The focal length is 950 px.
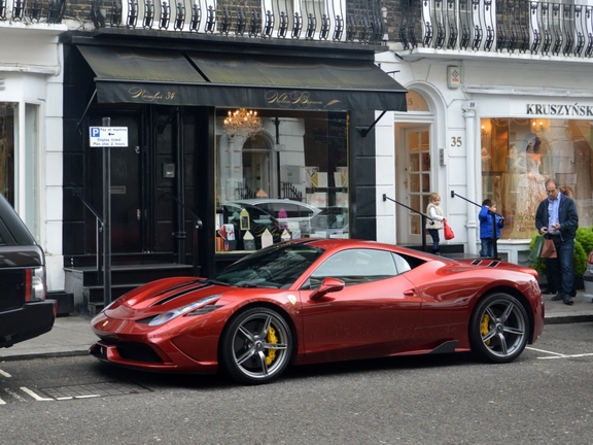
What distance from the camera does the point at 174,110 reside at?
1529cm

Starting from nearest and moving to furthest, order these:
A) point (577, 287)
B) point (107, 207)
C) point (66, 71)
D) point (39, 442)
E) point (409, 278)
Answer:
point (39, 442) < point (409, 278) < point (107, 207) < point (66, 71) < point (577, 287)

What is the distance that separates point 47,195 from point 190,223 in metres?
2.36

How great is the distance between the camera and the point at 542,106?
57.7 feet

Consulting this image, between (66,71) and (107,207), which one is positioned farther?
(66,71)

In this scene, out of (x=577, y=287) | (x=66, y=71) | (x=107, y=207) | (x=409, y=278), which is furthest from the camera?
(x=577, y=287)

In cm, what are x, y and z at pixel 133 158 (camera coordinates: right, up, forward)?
(-261, 103, 1523)

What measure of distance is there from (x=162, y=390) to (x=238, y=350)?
75cm

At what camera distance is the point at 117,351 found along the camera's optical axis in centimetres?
872

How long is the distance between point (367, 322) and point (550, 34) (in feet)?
33.7

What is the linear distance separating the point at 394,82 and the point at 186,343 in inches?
329

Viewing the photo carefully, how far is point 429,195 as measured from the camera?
1741cm

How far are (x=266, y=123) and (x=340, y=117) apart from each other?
53.0 inches

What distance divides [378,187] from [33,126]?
5.92 meters

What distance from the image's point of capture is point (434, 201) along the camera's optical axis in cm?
1659

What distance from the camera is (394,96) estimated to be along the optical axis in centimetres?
1507

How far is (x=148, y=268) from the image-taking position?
46.1ft

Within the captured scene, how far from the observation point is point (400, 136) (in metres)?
18.1

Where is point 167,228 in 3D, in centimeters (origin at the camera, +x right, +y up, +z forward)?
(-209, -9, 1539)

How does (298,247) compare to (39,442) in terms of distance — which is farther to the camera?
(298,247)

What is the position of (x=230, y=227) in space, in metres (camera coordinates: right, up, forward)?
(-1.09, -0.08, 15.62)

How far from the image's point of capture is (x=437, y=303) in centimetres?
940

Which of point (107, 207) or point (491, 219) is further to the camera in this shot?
point (491, 219)
